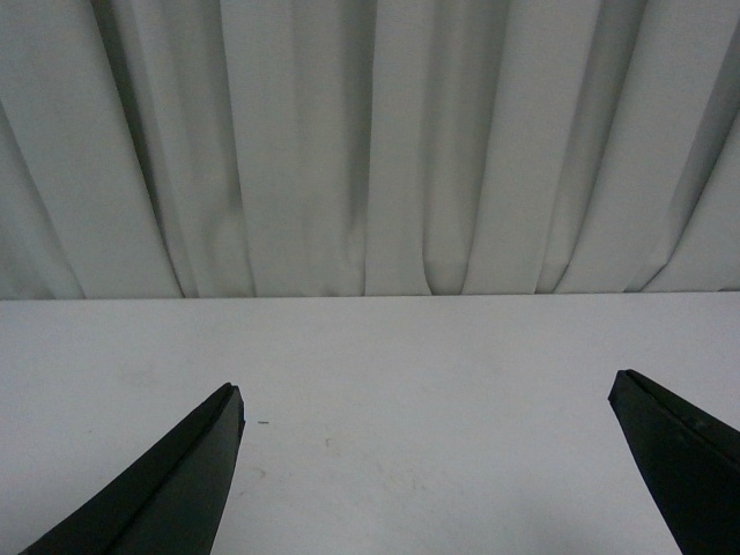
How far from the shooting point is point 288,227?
554mm

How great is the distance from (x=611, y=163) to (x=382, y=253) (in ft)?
0.90

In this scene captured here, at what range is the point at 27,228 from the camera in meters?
0.57

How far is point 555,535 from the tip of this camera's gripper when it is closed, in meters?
0.32

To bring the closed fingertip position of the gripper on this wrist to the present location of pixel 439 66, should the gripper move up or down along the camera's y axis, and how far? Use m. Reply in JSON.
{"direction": "up", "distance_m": 0.236}

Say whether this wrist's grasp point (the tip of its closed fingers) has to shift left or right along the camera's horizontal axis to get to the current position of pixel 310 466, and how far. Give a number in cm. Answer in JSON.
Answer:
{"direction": "left", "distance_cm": 5.9}

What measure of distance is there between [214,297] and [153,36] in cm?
32.4

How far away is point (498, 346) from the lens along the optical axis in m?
0.53

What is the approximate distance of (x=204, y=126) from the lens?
49.5 centimetres

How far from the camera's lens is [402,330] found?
0.56 metres

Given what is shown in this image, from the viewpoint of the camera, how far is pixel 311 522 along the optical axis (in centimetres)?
35.1

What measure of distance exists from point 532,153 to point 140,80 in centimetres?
41.1

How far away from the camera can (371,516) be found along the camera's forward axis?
0.35m

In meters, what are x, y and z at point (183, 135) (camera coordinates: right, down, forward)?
(-0.201, -0.159, 0.493)

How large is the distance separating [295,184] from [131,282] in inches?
11.00

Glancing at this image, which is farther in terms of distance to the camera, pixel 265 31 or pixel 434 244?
pixel 434 244

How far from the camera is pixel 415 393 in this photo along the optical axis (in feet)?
1.54

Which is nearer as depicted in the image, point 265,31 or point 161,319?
point 265,31

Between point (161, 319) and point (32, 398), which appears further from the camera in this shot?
point (161, 319)

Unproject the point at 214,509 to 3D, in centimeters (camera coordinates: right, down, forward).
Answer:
(-3.0, 4.4, 8.8)

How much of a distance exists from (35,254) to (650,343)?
772 mm

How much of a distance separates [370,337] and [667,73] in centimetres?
40.2

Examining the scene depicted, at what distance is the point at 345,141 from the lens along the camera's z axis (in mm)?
497

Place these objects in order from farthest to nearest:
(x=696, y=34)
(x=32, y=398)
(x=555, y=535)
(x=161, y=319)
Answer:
1. (x=161, y=319)
2. (x=32, y=398)
3. (x=696, y=34)
4. (x=555, y=535)

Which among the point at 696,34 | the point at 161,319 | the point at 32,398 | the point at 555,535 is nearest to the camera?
the point at 555,535

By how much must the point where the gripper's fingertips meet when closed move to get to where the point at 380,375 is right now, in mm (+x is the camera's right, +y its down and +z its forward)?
(3, 77, 395)

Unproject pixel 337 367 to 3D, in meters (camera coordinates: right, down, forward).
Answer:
(-0.037, 0.093, 0.508)
